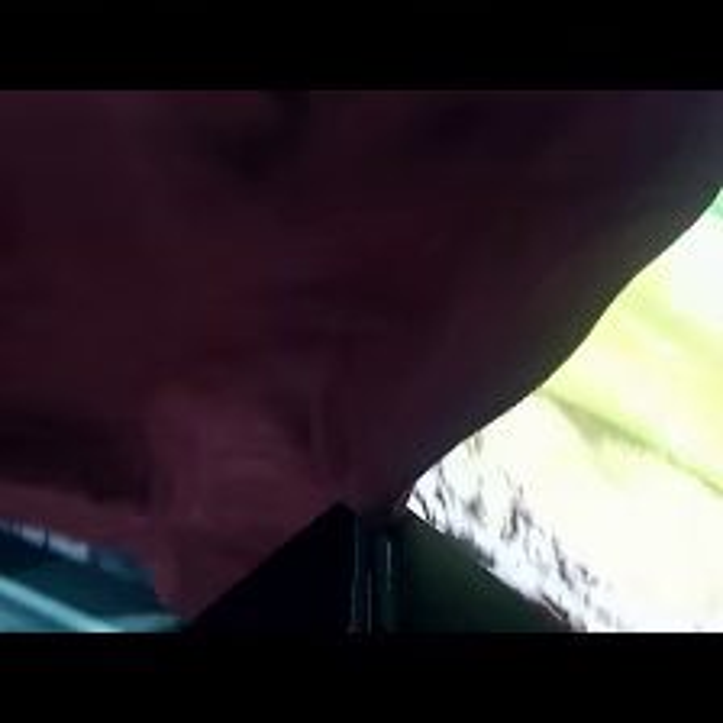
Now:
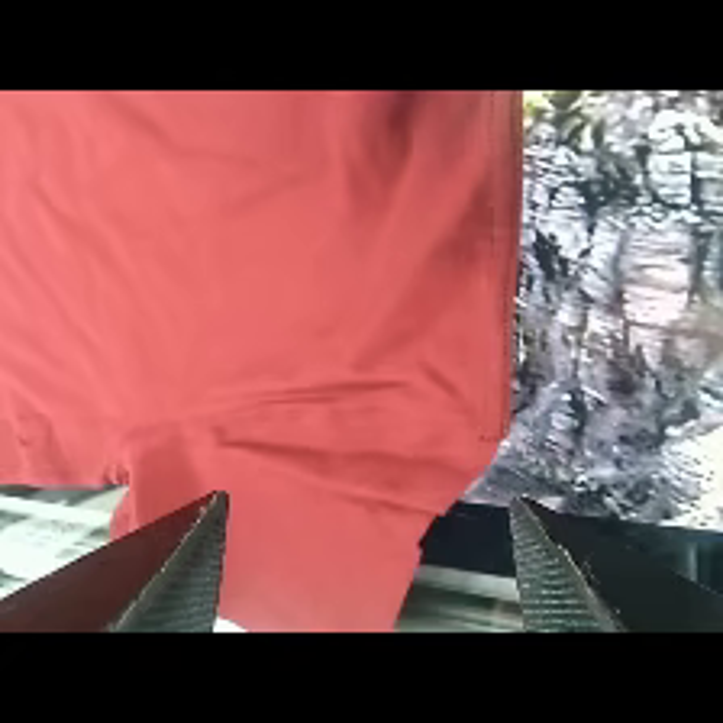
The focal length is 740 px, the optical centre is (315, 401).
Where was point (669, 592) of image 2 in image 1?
on the gripper
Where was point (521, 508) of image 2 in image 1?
on the gripper
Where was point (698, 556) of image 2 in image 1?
out of view
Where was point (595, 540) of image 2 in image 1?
on the gripper
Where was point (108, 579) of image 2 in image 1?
on the gripper
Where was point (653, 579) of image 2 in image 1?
on the gripper
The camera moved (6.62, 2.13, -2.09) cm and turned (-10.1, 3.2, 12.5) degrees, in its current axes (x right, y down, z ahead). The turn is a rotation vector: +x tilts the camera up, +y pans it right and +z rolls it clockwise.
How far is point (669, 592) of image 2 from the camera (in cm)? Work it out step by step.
In image 1: it moves with the camera, so can't triangulate
Depth ≈ 11.3 cm
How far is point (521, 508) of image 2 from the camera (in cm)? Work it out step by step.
In image 1: it moves with the camera, so can't triangulate
Depth ≈ 16.0 cm
